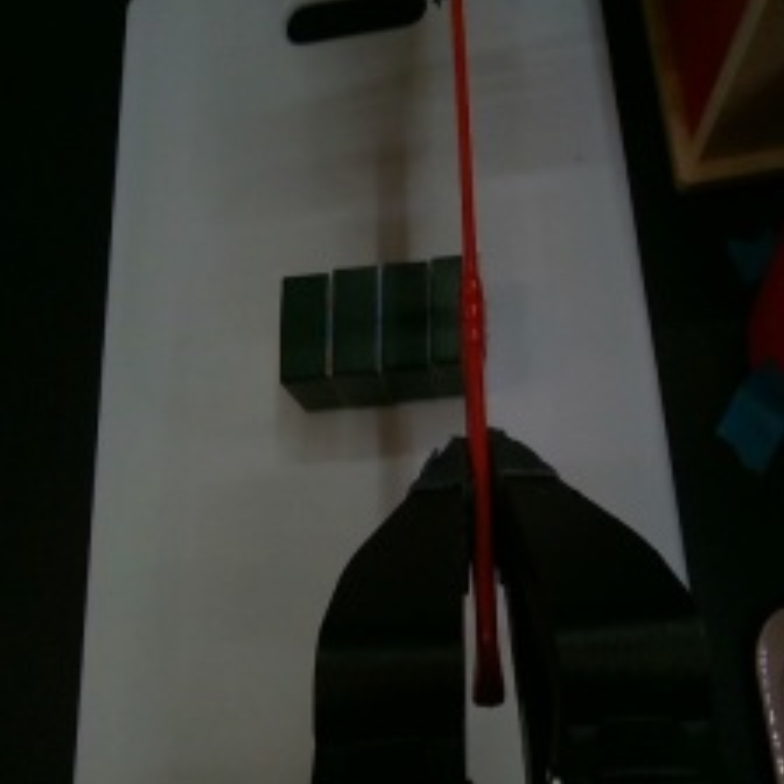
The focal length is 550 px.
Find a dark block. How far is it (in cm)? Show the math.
Pixel: (302, 302)
Endpoints: (281, 344), (327, 340)
Size in pixels = sqrt((327 - 281)**2 + (344 - 340)**2) = 46 px
Physical size ~ 1.9 cm
Depth = focal length * physical size / size in pixels = 550 * 1.9 / 46 = 22.7 cm
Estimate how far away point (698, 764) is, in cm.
6.9
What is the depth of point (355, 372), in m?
0.23
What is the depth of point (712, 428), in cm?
23.6
